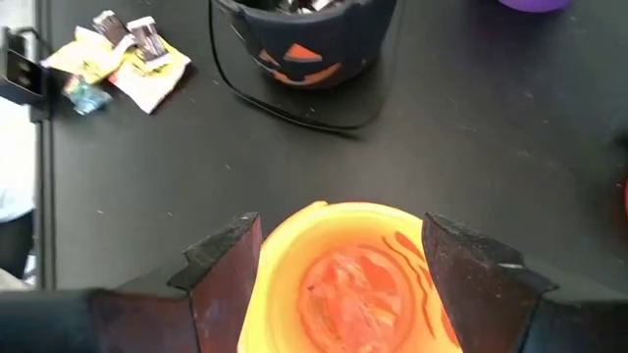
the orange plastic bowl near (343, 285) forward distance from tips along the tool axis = 140 mm.
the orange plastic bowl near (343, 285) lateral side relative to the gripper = Right.
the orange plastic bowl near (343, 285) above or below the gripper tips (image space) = Below.
